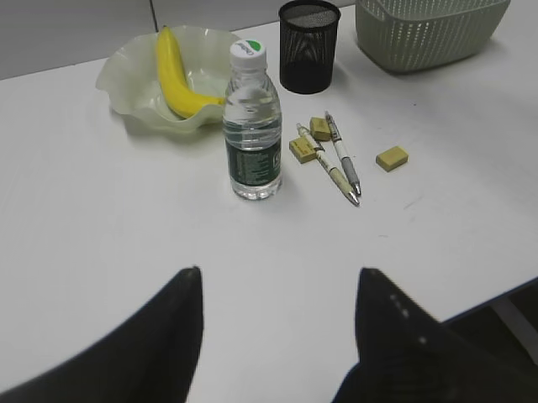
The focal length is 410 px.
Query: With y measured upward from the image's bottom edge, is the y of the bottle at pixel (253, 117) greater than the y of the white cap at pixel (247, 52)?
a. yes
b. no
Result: b
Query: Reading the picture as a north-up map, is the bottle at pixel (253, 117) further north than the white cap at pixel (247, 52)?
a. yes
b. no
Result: b
